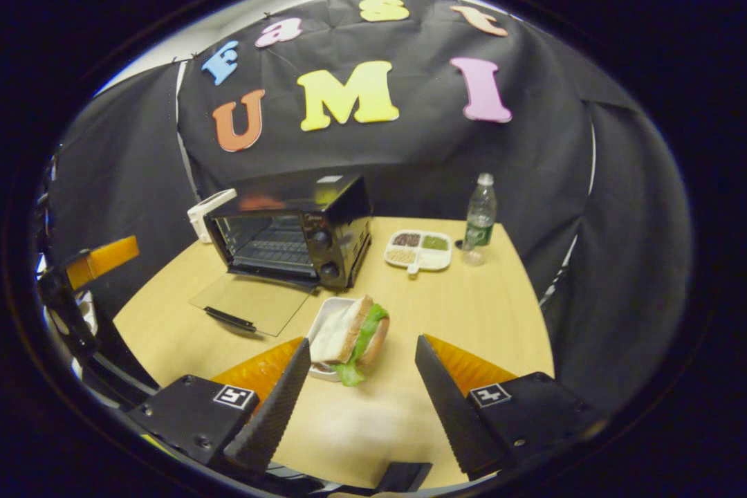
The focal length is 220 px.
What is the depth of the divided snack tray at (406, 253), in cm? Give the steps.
Actual size ≈ 16.8 cm
Opposite edges: (385, 249), (451, 255)
Apparent size = sqrt((451 - 385)^2 + (255 - 249)^2) = 66 px
Distance = focal length * actual size / apparent size = 220 * 16.8 / 66 = 56.0 cm
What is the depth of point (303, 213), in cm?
36.5
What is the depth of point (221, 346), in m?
0.342
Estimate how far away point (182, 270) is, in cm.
63.1
